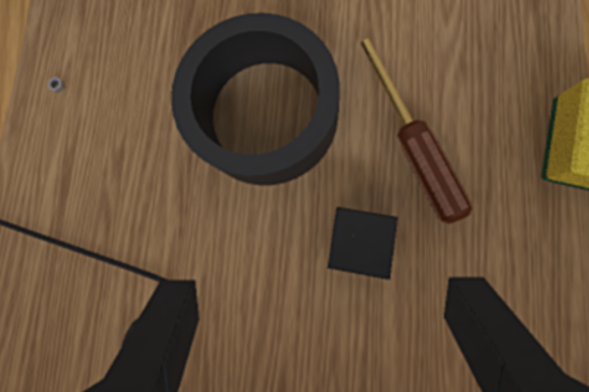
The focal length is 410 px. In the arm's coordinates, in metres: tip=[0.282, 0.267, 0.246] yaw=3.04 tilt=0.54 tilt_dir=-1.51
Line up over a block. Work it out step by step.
Block: at (363, 242)
Going straight down, the gripper lands at: (327, 263)
Gap right in the picture ≈ 0.021 m
Gap up in the picture ≈ 0.013 m
Picture right, in the arm's axes = (cos(yaw), sin(yaw)) = (cos(3.04), sin(3.04)) = (-0.995, 0.101)
Picture up, in the arm's axes = (-sin(yaw), cos(yaw)) = (-0.101, -0.995)
Move = gap right × picture right + gap up × picture up = 0.021 × (-0.995, 0.101) + 0.013 × (-0.101, -0.995) = (-0.022, -0.011) m
Goal = tip + move = (0.282, 0.267) + (-0.022, -0.011) = (0.260, 0.256) m
Length of the move = √((-0.022)² + (-0.011)²) = 0.025 m
Already lined up (within 0.02 m)? 0.025 ≥ 0.02, so no
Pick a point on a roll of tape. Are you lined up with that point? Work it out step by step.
Roll of tape: at (235, 56)
Going straight down, the gripper lands at: (327, 263)
Gap right in the picture ≈ -0.056 m
Gap up in the picture ≈ 0.134 m
Picture right, in the arm's axes = (cos(yaw), sin(yaw)) = (cos(3.04), sin(3.04)) = (-0.995, 0.101)
Picture up, in the arm's axes = (-sin(yaw), cos(yaw)) = (-0.101, -0.995)
Move = gap right × picture right + gap up × picture up = -0.056 × (-0.995, 0.101) + 0.134 × (-0.101, -0.995) = (0.042, -0.139) m
Goal = tip + move = (0.282, 0.267) + (0.042, -0.139) = (0.324, 0.128) m
Length of the move = √(0.042² + (-0.139)²) = 0.145 m
Lined up (within 0.02 m)? 0.145 ≥ 0.02, so no
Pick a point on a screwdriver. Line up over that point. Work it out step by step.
Screwdriver: at (425, 153)
Going straight down, the gripper lands at: (327, 263)
Gap right in the picture ≈ 0.062 m
Gap up in the picture ≈ 0.066 m
Picture right, in the arm's axes = (cos(yaw), sin(yaw)) = (cos(3.04), sin(3.04)) = (-0.995, 0.101)
Picture up, in the arm's axes = (-sin(yaw), cos(yaw)) = (-0.101, -0.995)
Move = gap right × picture right + gap up × picture up = 0.062 × (-0.995, 0.101) + 0.066 × (-0.101, -0.995) = (-0.068, -0.059) m
Goal = tip + move = (0.282, 0.267) + (-0.068, -0.059) = (0.214, 0.208) m
Length of the move = √((-0.068)² + (-0.059)²) = 0.090 m
Already lined up (within 0.02 m)? 0.090 ≥ 0.02, so no
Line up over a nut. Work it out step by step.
Nut: at (53, 84)
Going straight down, the gripper lands at: (327, 263)
Gap right in the picture ≈ -0.198 m
Gap up in the picture ≈ 0.131 m
Picture right, in the arm's axes = (cos(yaw), sin(yaw)) = (cos(3.04), sin(3.04)) = (-0.995, 0.101)
Picture up, in the arm's axes = (-sin(yaw), cos(yaw)) = (-0.101, -0.995)
Move = gap right × picture right + gap up × picture up = -0.198 × (-0.995, 0.101) + 0.131 × (-0.101, -0.995) = (0.184, -0.150) m
Goal = tip + move = (0.282, 0.267) + (0.184, -0.150) = (0.466, 0.117) m
Length of the move = √(0.184² + (-0.150)²) = 0.237 m
Already lined up (within 0.02 m)? 0.237 ≥ 0.02, so no
